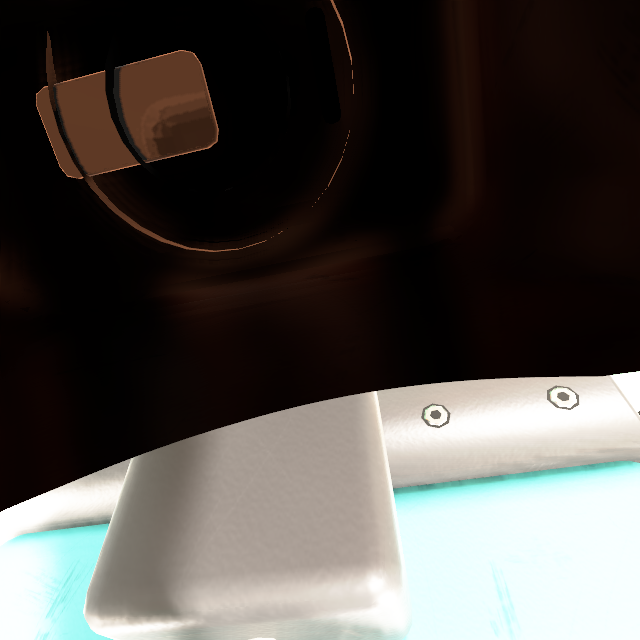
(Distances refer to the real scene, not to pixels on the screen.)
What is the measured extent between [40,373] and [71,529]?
4.8 cm

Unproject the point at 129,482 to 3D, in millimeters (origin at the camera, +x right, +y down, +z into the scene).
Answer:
(-22, 19, 47)

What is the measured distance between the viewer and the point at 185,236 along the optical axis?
0.061m

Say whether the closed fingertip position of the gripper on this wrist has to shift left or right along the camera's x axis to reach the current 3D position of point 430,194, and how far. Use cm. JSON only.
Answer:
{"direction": "right", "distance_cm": 1.8}

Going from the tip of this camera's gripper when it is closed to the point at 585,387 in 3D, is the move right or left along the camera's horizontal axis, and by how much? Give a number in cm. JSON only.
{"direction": "right", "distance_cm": 4.7}

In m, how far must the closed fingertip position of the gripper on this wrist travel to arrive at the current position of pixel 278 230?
0.098

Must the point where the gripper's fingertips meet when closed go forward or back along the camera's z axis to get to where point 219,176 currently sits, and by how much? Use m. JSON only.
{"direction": "back", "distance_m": 0.099}

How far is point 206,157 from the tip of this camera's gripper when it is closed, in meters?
0.100

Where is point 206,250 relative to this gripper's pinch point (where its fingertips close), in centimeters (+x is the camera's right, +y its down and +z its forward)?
(-1.4, 1.7, -9.7)

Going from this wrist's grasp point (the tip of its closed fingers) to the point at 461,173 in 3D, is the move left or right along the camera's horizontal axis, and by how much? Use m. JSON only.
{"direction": "right", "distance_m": 0.021}

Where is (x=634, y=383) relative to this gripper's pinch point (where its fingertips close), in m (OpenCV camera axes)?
(0.225, 0.072, 0.128)

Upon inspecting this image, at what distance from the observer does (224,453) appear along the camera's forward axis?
4.7 cm

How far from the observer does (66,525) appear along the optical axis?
0.230 ft

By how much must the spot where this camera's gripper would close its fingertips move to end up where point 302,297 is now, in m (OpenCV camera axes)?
(0.001, 0.025, -0.113)

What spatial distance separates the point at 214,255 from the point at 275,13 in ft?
0.106

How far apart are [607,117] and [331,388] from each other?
25 mm

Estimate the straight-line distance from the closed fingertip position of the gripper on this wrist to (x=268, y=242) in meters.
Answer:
0.098

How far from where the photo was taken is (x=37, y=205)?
0.060 metres
